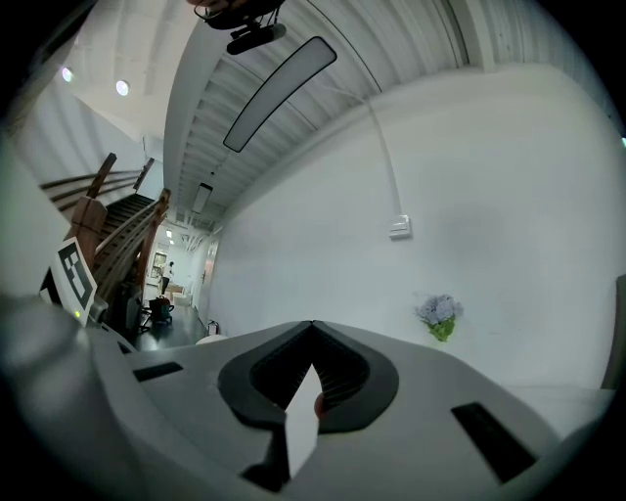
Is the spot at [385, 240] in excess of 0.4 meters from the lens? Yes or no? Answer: yes
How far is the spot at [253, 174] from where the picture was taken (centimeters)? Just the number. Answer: 202
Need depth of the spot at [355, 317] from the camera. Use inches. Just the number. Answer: 23
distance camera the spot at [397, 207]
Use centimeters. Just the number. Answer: 58
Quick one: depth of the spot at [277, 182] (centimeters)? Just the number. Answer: 149
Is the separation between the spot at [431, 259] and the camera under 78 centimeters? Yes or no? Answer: yes
